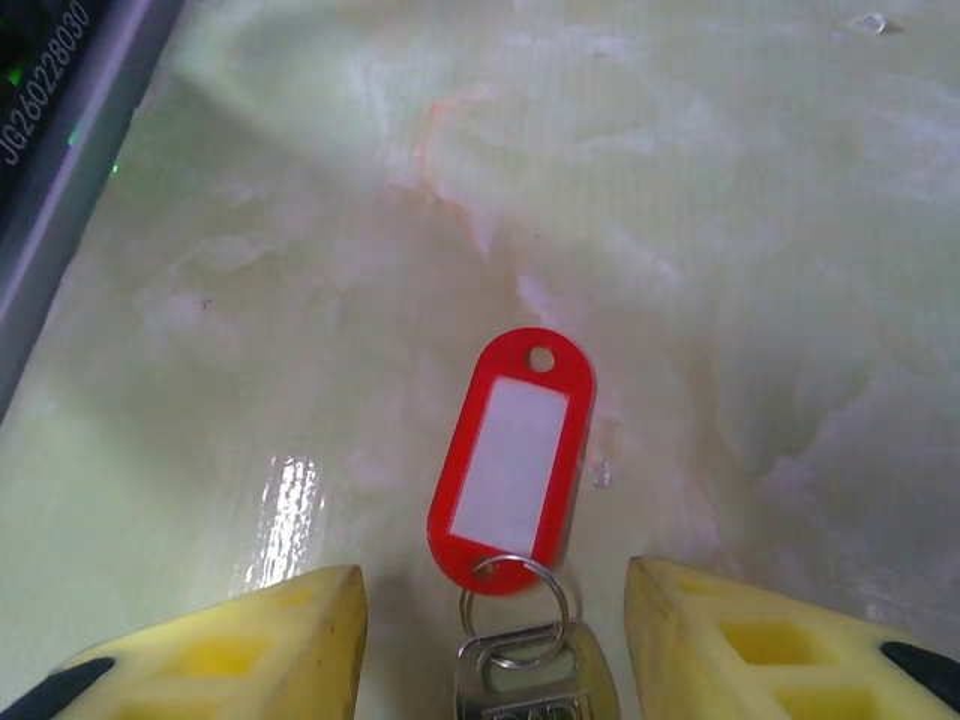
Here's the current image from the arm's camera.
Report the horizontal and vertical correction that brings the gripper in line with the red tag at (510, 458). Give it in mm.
3 mm right and 14 mm up
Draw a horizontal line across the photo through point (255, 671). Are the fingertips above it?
yes
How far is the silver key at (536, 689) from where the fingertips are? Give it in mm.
17 mm
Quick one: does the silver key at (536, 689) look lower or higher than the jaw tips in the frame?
lower
